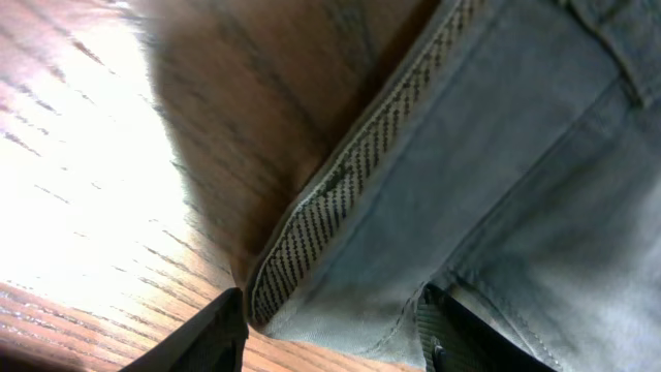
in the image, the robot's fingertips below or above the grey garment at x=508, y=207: Below
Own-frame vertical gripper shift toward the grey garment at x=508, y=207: Up
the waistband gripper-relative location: Right: 6.0 cm, up: 7.3 cm and forward: 0.5 cm
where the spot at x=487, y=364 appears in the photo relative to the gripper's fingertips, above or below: Below
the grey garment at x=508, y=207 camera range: 9.1 cm
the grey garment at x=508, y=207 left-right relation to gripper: Right
